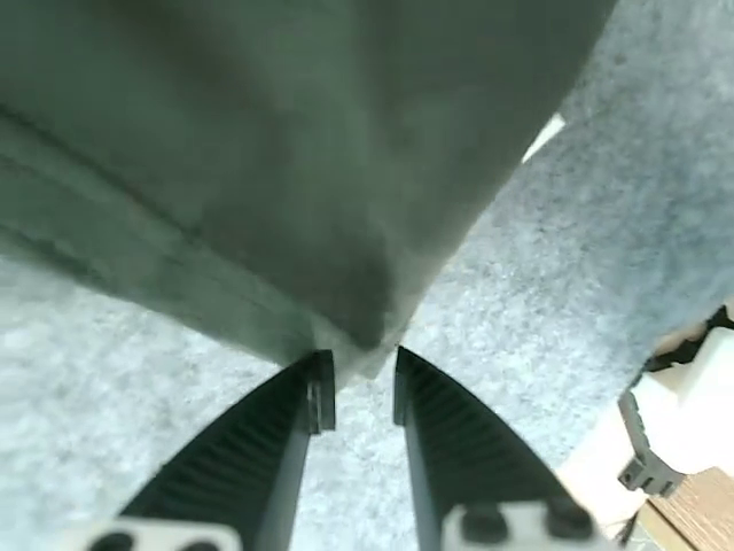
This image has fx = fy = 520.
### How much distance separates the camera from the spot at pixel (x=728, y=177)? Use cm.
16.7

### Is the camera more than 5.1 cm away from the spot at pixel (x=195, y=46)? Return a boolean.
true

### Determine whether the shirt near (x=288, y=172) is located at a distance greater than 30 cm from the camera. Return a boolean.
false

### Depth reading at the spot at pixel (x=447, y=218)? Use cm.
14.1

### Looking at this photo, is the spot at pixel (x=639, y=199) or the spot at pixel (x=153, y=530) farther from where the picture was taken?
spot at pixel (x=639, y=199)

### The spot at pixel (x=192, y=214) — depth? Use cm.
11.8

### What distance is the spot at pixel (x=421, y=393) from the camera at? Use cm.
11.5

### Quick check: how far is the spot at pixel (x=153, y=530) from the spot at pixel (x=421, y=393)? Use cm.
6.0

